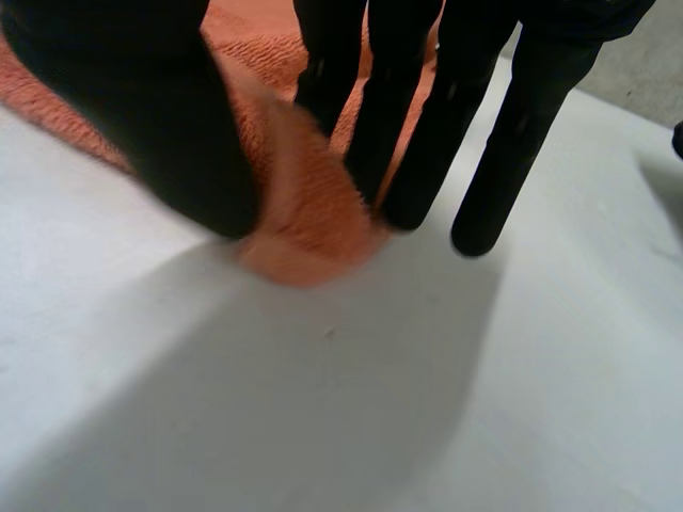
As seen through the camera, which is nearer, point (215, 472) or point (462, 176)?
point (215, 472)

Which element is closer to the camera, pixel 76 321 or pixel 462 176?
pixel 76 321

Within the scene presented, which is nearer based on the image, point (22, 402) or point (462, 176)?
point (22, 402)

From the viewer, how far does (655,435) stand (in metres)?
0.126

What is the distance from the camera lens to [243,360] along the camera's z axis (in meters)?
0.106

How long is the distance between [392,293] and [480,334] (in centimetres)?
3.1

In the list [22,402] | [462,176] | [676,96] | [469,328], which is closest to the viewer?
[22,402]

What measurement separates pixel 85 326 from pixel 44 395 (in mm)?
17

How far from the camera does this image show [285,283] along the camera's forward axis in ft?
0.408

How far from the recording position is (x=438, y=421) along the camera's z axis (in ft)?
0.359

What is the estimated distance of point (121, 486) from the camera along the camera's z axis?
81 millimetres

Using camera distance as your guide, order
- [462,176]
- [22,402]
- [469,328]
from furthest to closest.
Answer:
1. [462,176]
2. [469,328]
3. [22,402]

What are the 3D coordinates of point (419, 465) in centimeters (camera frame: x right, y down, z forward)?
(2.0, 5.1, 10.0)

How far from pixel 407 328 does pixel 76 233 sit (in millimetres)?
99

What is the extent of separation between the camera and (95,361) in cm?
9.6

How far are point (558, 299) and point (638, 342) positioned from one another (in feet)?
0.104

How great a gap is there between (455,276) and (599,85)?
49.1cm

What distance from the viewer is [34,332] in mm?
97

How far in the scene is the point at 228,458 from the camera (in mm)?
90

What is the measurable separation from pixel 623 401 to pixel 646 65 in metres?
0.496

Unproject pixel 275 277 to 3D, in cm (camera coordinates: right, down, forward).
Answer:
(-1.8, 0.7, 12.3)

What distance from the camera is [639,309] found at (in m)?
0.170

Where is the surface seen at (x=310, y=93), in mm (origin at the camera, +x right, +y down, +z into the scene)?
(-9, -50, 132)
